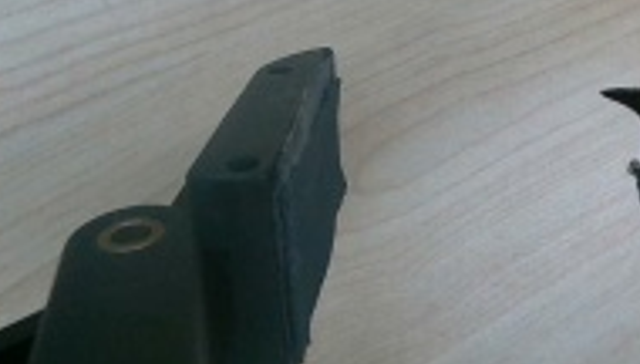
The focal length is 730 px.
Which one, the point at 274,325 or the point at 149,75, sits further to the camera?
the point at 149,75

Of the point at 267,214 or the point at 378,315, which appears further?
the point at 378,315

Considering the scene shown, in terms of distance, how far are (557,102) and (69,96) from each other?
0.119m

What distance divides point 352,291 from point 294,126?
3.85 inches

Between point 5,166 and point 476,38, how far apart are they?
0.114 meters

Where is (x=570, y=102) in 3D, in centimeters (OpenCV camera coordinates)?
(6.7, -2.1, 18.6)

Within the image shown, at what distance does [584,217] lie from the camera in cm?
18.6

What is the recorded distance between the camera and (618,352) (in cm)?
18.7

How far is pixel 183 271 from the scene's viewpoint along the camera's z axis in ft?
0.244

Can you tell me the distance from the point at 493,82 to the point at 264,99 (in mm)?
102

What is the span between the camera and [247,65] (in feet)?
0.587

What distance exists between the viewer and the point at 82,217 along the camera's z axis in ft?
0.576

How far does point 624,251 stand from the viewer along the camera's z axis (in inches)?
7.37

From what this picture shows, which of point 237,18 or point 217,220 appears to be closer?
point 217,220

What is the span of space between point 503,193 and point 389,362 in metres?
0.051

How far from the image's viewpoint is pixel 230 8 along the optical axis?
0.179 meters

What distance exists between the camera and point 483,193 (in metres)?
0.184

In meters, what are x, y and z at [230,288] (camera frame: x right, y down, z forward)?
(-0.009, 0.011, 0.084)

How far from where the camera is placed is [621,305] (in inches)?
7.35

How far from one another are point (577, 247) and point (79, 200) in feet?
0.400

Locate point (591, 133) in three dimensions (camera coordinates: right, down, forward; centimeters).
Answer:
(7.3, -1.3, 18.7)
